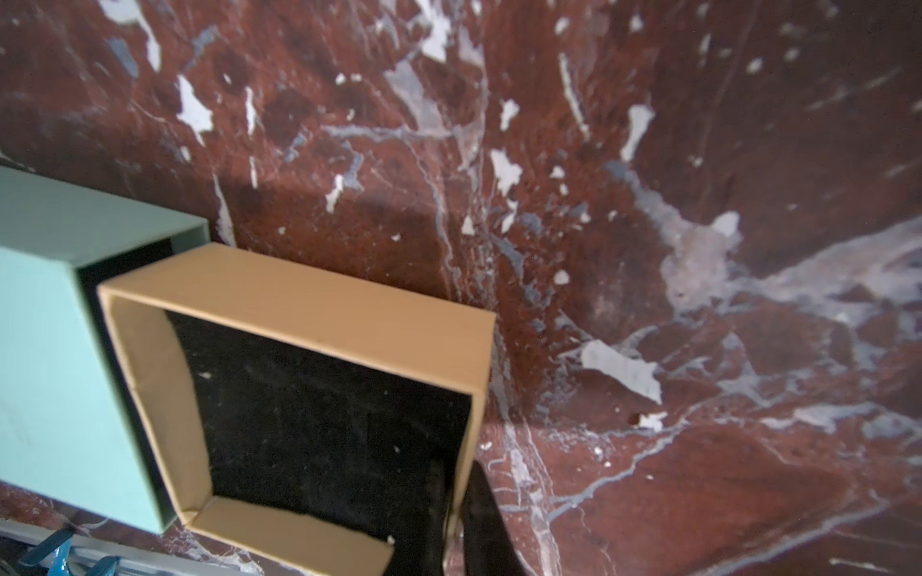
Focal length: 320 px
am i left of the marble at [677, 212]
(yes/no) Yes
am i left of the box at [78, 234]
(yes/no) No
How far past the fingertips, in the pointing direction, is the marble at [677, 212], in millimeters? 12mm
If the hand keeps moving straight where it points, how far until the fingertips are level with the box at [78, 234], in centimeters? 1.1cm
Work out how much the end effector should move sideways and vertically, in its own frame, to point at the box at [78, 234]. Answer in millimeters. Left: 89mm, up: 64mm
